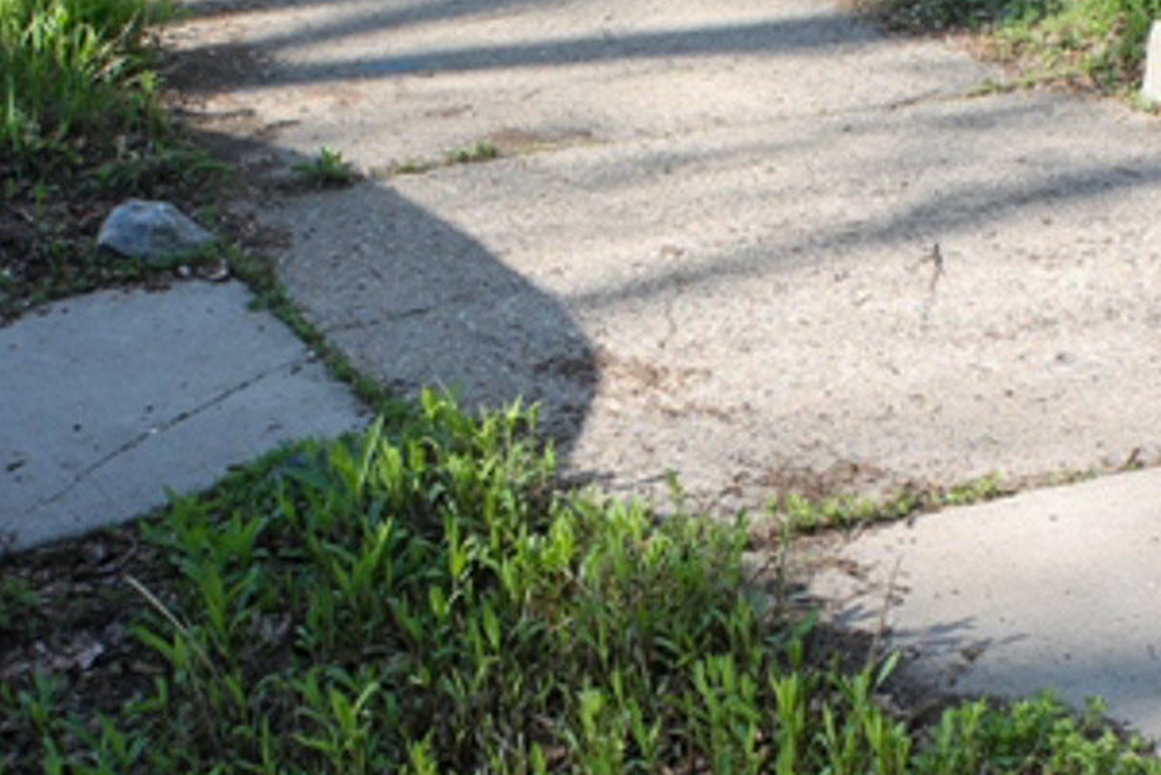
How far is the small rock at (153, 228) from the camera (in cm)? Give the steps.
Endpoints: (105, 217), (209, 250)
Real size ≈ 23.3 cm
Size in pixels = √((209 - 105)² + (250 - 217)²) = 109 px
Focal length ≈ 2550 px
Depth = focal length · real size / size in pixels = 2550 · 23.3 / 109 = 545.1 cm
